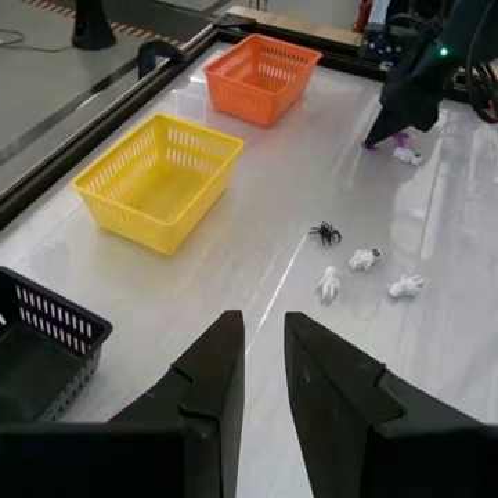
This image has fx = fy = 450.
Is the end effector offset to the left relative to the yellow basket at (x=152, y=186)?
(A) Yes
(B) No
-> (B) No
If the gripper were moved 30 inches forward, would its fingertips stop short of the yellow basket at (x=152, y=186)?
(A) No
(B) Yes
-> (A) No
